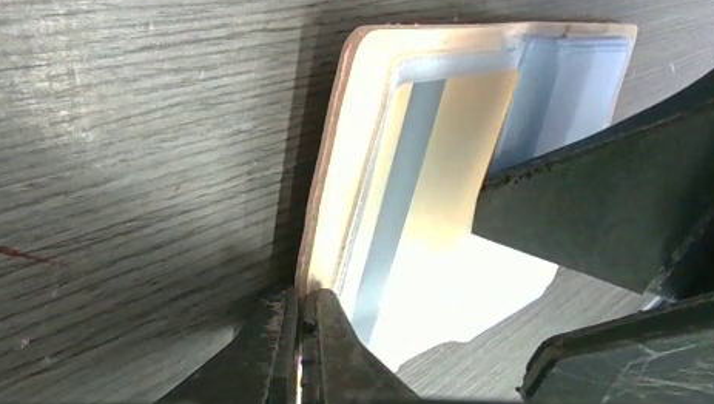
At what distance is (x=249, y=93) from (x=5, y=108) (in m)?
0.043

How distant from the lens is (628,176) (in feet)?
0.617

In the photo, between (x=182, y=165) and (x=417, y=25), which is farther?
(x=417, y=25)

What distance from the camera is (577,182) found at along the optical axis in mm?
188

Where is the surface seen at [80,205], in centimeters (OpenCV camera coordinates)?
(-4.3, 0.1, 10.1)

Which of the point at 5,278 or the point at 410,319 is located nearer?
the point at 5,278

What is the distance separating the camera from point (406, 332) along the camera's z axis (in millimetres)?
188

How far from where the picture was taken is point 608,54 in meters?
0.224

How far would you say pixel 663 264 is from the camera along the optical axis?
7.91 inches

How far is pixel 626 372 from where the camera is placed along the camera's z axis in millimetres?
115

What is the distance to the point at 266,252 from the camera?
139 millimetres

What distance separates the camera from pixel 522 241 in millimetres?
194

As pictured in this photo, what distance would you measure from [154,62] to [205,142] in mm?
18

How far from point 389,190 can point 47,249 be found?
78mm

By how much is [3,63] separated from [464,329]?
16.9 cm

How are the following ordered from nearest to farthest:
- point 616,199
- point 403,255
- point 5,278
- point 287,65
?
point 5,278
point 287,65
point 403,255
point 616,199

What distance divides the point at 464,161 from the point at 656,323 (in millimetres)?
71

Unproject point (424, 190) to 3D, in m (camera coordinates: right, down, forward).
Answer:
(0.016, -0.003, 0.166)

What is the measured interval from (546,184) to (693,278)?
0.057 m

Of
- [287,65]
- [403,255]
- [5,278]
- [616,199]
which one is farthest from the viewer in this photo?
[616,199]

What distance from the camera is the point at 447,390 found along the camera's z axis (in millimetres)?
249

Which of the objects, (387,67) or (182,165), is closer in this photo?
(182,165)

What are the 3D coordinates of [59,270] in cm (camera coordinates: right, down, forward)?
(-4.7, 1.1, 10.2)
